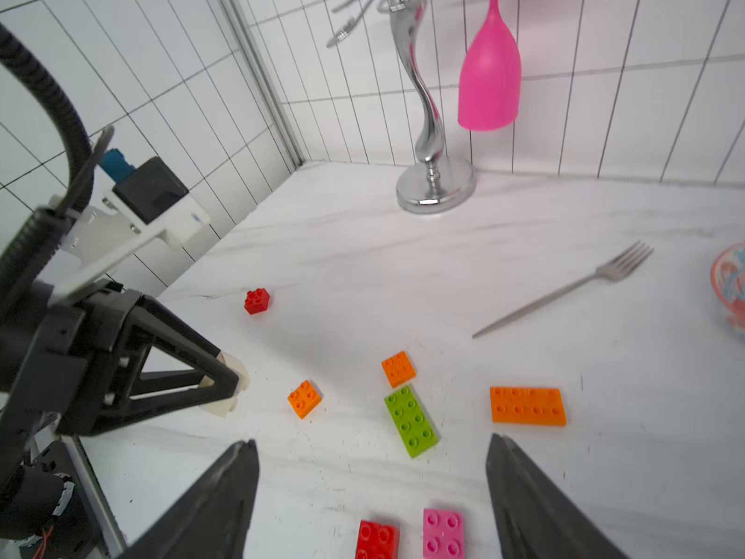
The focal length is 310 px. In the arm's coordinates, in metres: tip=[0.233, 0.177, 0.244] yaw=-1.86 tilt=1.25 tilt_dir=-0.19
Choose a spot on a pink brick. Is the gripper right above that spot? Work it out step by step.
Pink brick: at (442, 534)
Where the gripper would land: (452, 554)
Error right in the image ≈ -0.004 m
Error up in the image ≈ 0.010 m
Image right, in the arm's axes = (cos(yaw), sin(yaw)) = (cos(-1.86), sin(-1.86)) = (-0.285, -0.958)
Image up, in the arm's axes = (-sin(yaw), cos(yaw)) = (0.958, -0.285)
Move = error right * image right + error up * image up = -0.004 * (-0.285, -0.958) + 0.010 * (0.958, -0.285) = (0.011, 0.001) m
New position = tip + move = (0.233, 0.177) + (0.011, 0.001) = (0.244, 0.178) m
Distance to move = sqrt(0.011^2 + 0.001^2) = 0.011 m
Lined up (within 0.02 m)? 0.011 < 0.02, so yes
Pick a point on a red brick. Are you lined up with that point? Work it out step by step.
Red brick: at (377, 540)
Where the gripper would land: (452, 554)
Error right in the image ≈ -0.059 m
Error up in the image ≈ 0.009 m
Image right, in the arm's axes = (cos(yaw), sin(yaw)) = (cos(-1.86), sin(-1.86)) = (-0.285, -0.958)
Image up, in the arm's axes = (-sin(yaw), cos(yaw)) = (0.958, -0.285)
Move = error right * image right + error up * image up = -0.059 * (-0.285, -0.958) + 0.009 * (0.958, -0.285) = (0.025, 0.054) m
New position = tip + move = (0.233, 0.177) + (0.025, 0.054) = (0.258, 0.231) m
Distance to move = sqrt(0.025^2 + 0.054^2) = 0.060 m
Lined up (within 0.02 m)? 0.060 >= 0.02, so no
